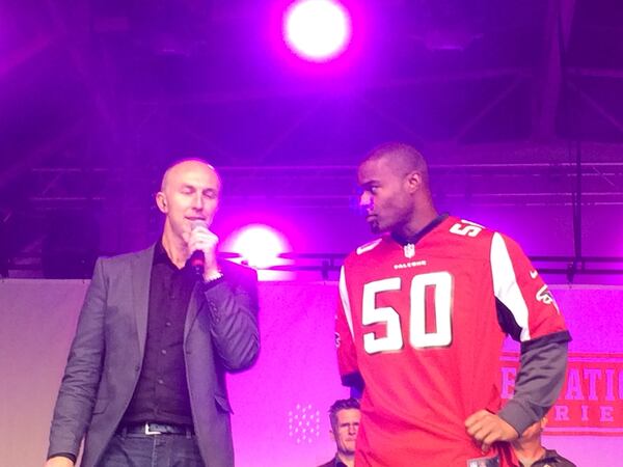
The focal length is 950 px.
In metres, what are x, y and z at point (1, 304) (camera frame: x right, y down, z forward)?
(-2.37, 0.54, 7.25)

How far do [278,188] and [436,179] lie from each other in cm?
166

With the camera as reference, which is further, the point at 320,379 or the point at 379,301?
the point at 320,379

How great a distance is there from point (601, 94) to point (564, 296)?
3302 mm

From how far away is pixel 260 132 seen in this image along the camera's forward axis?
33.4 ft

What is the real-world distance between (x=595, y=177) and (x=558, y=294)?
3.62 m

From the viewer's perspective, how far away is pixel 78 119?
938 centimetres

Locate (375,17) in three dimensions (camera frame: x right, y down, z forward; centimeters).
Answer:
(53, -179, 786)

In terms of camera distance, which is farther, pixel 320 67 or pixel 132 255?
pixel 320 67

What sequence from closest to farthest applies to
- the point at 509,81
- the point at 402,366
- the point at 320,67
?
the point at 402,366 → the point at 320,67 → the point at 509,81

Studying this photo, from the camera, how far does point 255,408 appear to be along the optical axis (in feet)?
22.7

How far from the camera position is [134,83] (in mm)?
8898

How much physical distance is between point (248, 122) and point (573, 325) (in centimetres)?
440

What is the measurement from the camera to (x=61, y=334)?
7.12m

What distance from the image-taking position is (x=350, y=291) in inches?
117

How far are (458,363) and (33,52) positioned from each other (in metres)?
5.60

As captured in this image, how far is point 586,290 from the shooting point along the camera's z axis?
278 inches

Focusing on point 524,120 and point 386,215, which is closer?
point 386,215

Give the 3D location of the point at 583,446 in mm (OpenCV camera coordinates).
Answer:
(1912, 1503, 6688)

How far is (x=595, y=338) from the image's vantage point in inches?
274

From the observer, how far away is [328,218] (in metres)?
10.8

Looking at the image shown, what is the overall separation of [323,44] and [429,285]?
13.9ft

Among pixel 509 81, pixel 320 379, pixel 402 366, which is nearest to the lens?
pixel 402 366
